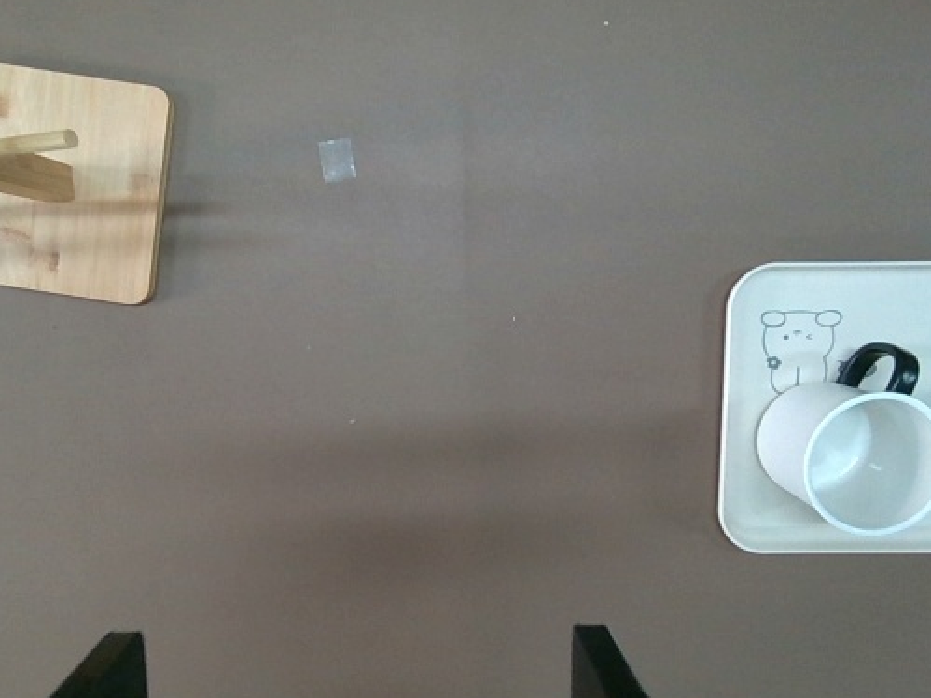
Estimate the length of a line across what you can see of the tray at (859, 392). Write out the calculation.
True size ≈ 21.9 cm
Edges: (859, 264), (859, 551)
Size in the image = 551 - 264 = 287 px
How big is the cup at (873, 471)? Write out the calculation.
True size ≈ 10.6 cm
Edges: (822, 383), (905, 526)
Size in the image = √((905 - 822)² + (526 - 383)²) = 165 px
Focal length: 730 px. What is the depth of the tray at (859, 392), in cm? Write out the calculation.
Depth = focal length · true size / size in the image = 730 · 21.9 / 287 = 55.7 cm
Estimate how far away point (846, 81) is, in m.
0.51
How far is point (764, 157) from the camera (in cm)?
52.1
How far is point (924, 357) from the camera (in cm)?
53.4
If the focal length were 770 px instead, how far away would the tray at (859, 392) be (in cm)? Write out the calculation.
Depth = focal length · true size / size in the image = 770 · 21.9 / 287 = 58.8 cm
